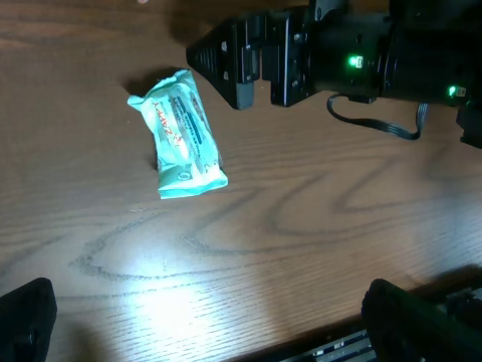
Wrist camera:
From the look of it, the teal packet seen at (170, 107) is 30.0 centimetres from the camera.
Relative to the jaws, the side-to-side position of the teal packet is 3.4 centimetres left.
